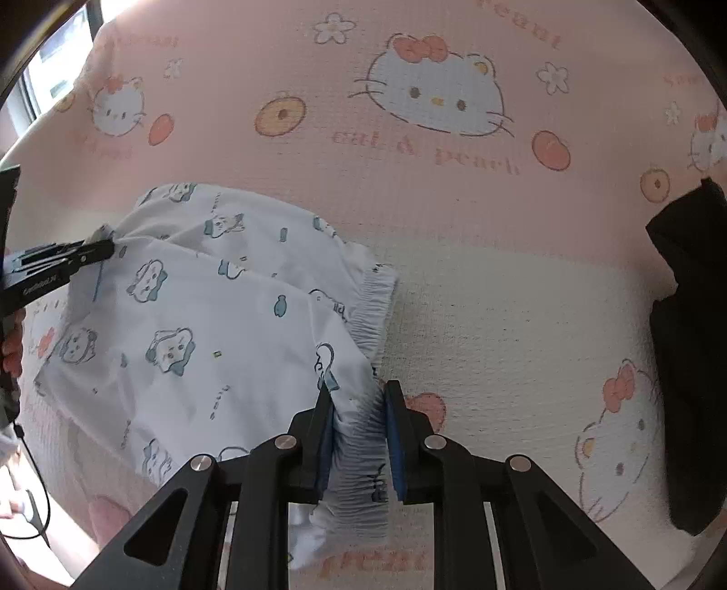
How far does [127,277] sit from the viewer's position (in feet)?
0.635

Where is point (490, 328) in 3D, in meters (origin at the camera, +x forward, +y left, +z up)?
(0.213, -0.106, -0.016)

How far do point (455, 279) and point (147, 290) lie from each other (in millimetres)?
269

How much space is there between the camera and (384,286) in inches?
7.15

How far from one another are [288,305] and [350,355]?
0.215ft

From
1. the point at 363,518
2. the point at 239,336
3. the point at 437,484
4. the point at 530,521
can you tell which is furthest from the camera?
the point at 239,336

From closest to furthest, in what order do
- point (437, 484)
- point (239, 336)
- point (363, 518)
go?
point (437, 484)
point (363, 518)
point (239, 336)

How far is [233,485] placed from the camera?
0.214ft

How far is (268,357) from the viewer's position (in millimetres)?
159

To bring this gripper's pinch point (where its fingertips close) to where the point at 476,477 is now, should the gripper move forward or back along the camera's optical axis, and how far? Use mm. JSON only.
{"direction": "back", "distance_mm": 67}

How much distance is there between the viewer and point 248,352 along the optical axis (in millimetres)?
161

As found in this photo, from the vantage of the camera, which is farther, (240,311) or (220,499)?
(240,311)

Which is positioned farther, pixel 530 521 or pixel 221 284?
pixel 221 284

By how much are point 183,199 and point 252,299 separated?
174 mm

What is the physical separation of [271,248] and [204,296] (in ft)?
0.210

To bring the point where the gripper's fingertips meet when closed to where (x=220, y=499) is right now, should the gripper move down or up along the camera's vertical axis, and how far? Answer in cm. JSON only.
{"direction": "down", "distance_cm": 2.1}

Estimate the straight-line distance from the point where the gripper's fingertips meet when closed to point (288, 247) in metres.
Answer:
0.129

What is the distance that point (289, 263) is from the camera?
200 millimetres

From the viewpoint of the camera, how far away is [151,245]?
7.88 inches

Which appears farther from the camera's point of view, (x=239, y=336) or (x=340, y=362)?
(x=239, y=336)

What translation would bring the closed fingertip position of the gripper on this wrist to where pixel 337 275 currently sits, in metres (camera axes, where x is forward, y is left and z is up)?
(0.062, 0.017, 0.059)

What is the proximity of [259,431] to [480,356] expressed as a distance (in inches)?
6.63

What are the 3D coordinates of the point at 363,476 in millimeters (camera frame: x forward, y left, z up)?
(104, -1, -71)

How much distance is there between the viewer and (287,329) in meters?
0.162

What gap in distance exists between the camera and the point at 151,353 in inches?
6.67

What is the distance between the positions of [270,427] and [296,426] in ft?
0.198

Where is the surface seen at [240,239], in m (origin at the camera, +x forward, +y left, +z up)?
(0.213, 0.101, 0.058)
